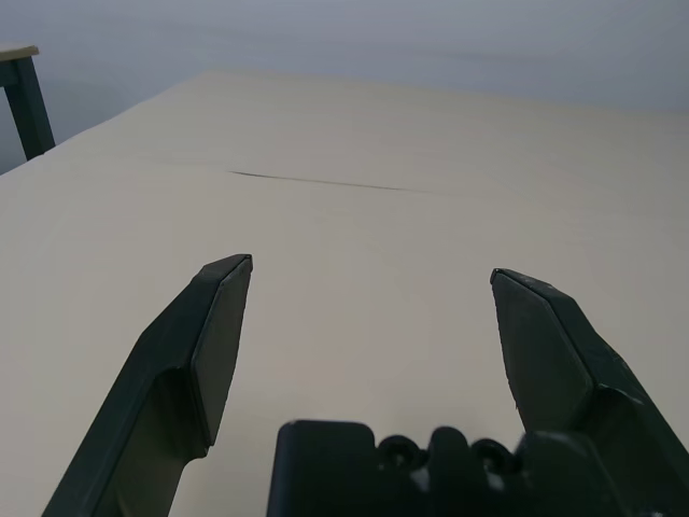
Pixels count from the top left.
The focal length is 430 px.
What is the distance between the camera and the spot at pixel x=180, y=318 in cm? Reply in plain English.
It's about 9 centimetres away.
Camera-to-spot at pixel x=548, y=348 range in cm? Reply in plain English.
I'd say 9 centimetres.
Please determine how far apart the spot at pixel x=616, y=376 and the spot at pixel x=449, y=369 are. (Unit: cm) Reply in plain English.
Somewhere around 12 centimetres.
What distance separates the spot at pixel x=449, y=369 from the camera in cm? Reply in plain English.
It's about 20 centimetres away.
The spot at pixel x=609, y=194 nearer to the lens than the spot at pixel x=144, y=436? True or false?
False.
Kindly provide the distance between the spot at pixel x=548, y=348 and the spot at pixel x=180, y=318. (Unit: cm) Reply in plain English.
Straight line: 8 centimetres.
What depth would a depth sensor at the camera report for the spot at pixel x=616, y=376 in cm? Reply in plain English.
About 8 centimetres.
